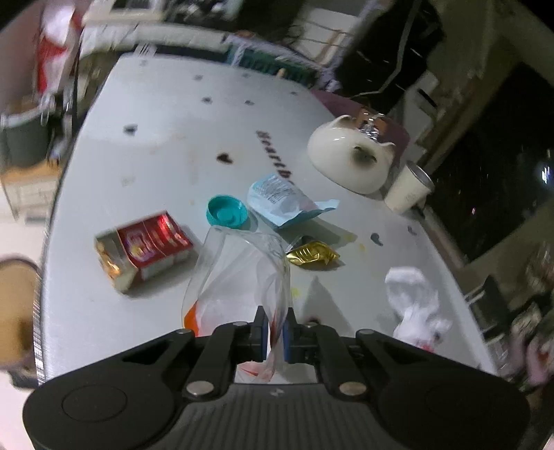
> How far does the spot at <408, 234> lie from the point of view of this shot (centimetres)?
~49 cm.
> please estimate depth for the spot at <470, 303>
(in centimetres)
~146 cm.
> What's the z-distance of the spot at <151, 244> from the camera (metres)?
~0.22 m.
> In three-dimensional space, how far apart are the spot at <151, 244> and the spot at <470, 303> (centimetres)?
~198 cm.
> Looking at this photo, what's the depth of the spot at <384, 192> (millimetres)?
~556 mm.
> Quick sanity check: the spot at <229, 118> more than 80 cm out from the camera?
No.
